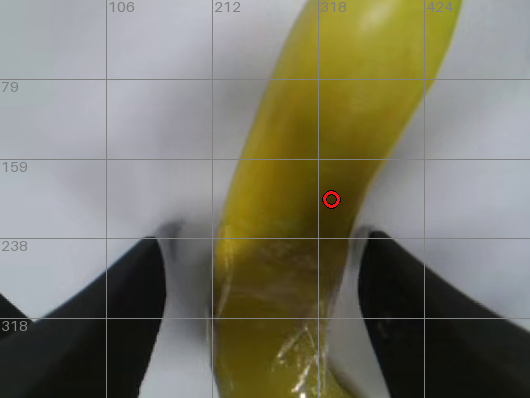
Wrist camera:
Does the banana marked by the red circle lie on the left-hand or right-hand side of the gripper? right
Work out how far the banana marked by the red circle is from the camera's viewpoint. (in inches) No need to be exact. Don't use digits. five inches
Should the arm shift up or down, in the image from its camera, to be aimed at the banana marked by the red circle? up
